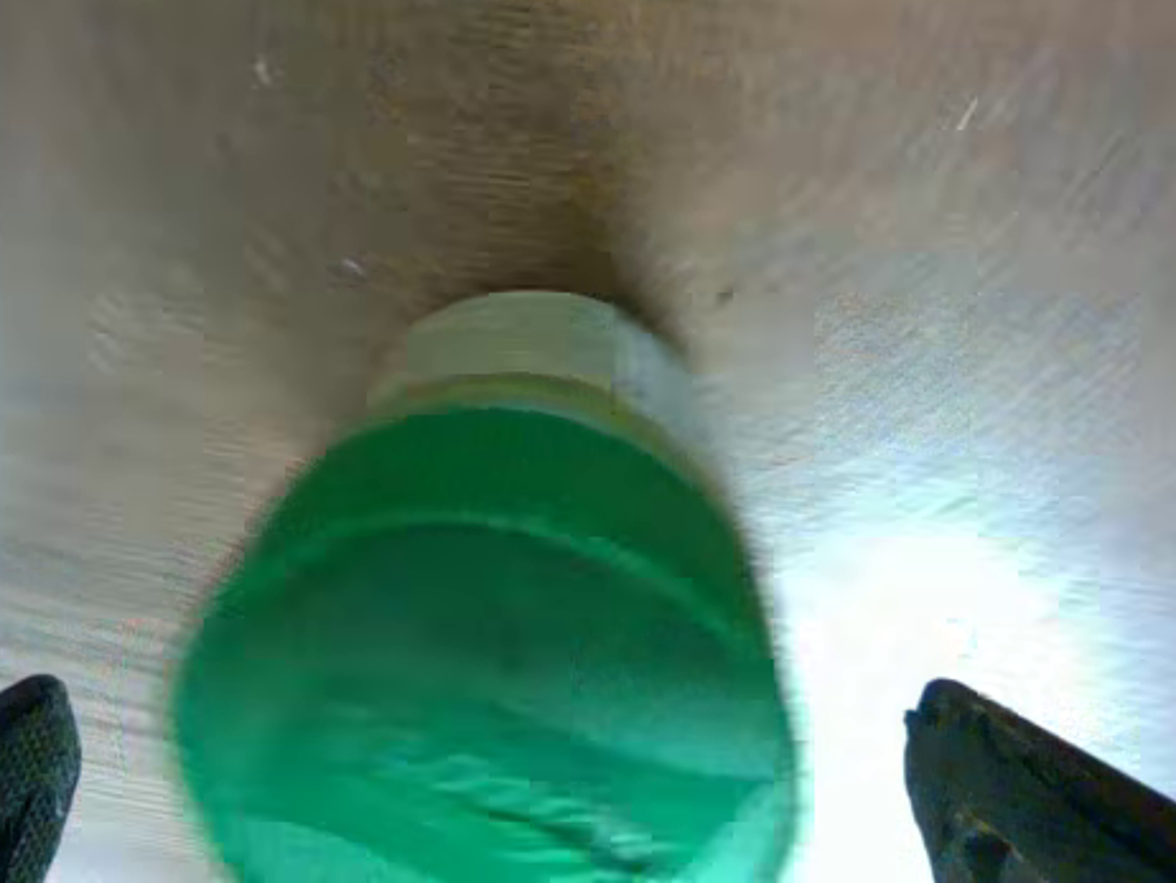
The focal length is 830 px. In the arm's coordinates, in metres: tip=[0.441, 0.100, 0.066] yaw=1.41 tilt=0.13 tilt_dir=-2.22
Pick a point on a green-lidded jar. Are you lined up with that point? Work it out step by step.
Green-lidded jar: pixel (479, 703)
Where the gripper would land: (479, 725)
Error right in the image ≈ 0.002 m
Error up in the image ≈ 0.011 m
Image right, in the arm's axes = (cos(yaw), sin(yaw)) = (cos(1.41), sin(1.41)) = (0.160, 0.987)
Image up, in the arm's axes = (-sin(yaw), cos(yaw)) = (-0.987, 0.160)
Move = error right × image right + error up × image up = 0.002 × (0.160, 0.987) + 0.011 × (-0.987, 0.160) = (-0.011, 0.004) m
Target = tip + move = (0.441, 0.100) + (-0.011, 0.004) = (0.430, 0.104) m
Distance to move = √((-0.011)² + 0.004²) = 0.012 m
Lined up (within 0.02 m)? 0.012 < 0.02, so yes
